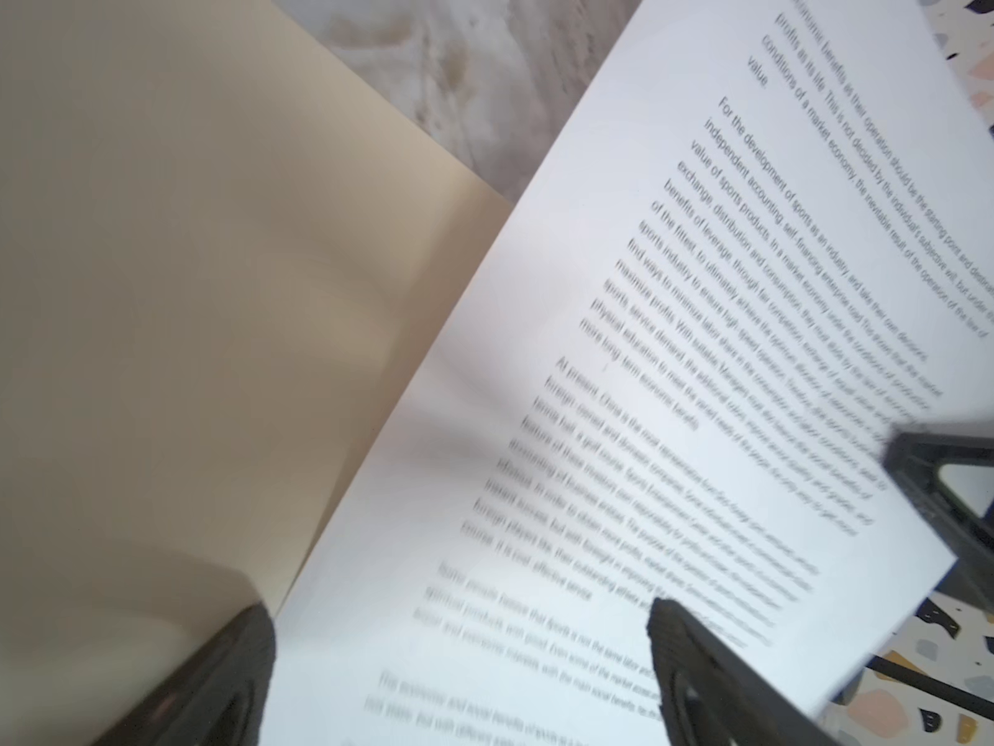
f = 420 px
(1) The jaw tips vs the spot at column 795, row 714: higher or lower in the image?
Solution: higher
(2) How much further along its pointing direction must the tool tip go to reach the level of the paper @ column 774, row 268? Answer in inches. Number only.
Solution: 3
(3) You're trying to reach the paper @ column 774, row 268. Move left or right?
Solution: right
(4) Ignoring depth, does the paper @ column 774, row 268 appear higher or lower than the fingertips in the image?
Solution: higher
